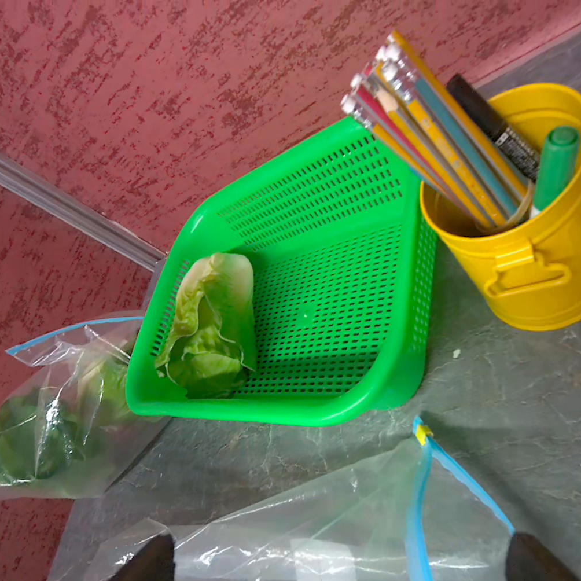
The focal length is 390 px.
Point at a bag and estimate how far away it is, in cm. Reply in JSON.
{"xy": [61, 440], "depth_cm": 44.4}
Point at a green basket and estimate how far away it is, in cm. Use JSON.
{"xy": [331, 232], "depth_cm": 46.3}
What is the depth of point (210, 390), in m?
0.447
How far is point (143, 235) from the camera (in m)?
0.814
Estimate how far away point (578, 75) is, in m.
0.338
